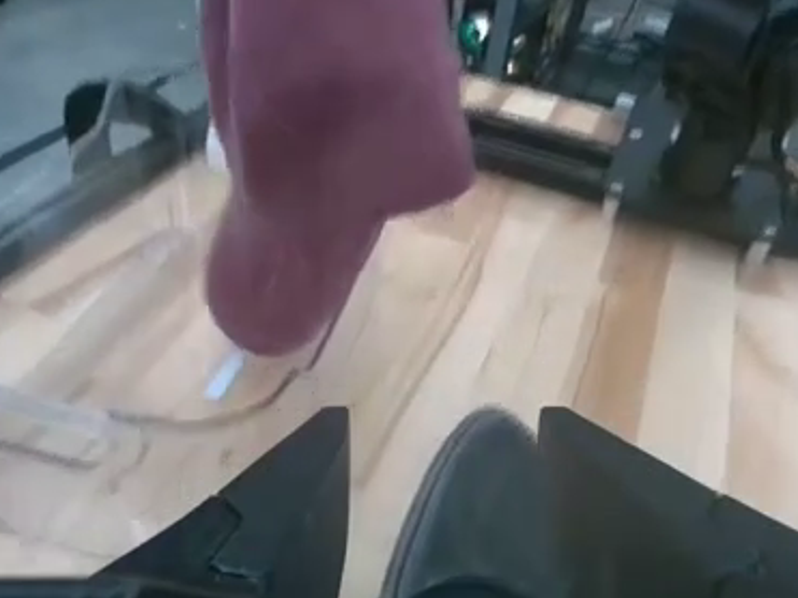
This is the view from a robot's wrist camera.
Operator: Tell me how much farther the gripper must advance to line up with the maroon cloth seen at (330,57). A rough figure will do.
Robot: 11 centimetres
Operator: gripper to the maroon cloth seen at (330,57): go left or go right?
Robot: left
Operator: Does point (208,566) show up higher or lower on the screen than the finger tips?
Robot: lower
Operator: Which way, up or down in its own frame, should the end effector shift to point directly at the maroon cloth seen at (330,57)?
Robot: up
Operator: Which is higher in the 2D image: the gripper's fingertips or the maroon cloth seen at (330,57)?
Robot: the maroon cloth seen at (330,57)
